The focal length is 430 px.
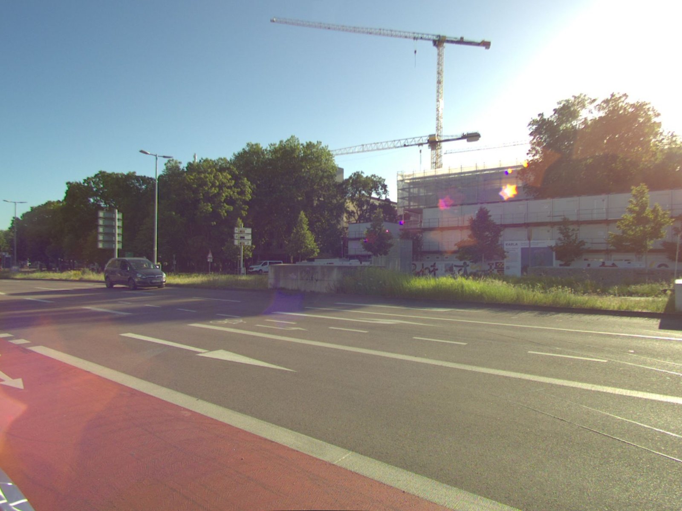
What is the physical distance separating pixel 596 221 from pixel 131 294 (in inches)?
1695

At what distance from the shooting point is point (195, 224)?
67.4m

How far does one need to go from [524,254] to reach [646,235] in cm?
2147

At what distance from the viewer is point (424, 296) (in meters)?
14.1

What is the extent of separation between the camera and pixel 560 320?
9.92m

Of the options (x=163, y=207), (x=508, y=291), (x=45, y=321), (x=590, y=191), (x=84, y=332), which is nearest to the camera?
(x=84, y=332)

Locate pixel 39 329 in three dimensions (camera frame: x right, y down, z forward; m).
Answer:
(-6.85, 1.63, 9.33)

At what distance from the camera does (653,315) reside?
10331 millimetres

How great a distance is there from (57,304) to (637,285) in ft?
95.4

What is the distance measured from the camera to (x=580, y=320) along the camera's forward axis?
9.65 m

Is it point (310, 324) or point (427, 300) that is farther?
point (427, 300)

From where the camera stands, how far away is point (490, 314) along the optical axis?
11.0 m

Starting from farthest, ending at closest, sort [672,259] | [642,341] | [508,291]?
[672,259] > [508,291] > [642,341]

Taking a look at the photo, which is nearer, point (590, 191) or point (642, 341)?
point (642, 341)

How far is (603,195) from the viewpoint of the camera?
4346cm

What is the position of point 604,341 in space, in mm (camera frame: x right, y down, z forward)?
(4487, 1428, 7484)

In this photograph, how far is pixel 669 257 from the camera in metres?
37.7

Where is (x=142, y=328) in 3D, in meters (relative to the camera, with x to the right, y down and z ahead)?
(-4.54, 1.62, 9.53)

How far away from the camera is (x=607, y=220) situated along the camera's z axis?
43.0 m

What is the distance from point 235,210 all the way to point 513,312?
5819 cm

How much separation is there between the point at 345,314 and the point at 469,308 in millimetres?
3810

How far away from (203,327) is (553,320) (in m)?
8.03
